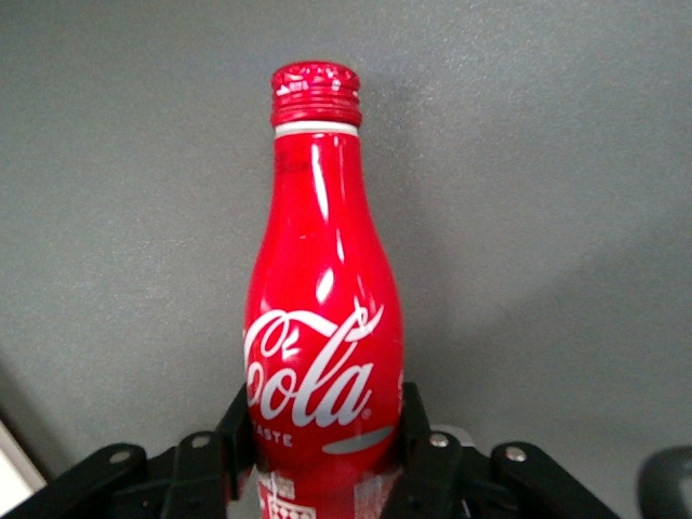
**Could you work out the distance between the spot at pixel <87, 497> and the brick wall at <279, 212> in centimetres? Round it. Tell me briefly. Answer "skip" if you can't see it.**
skip

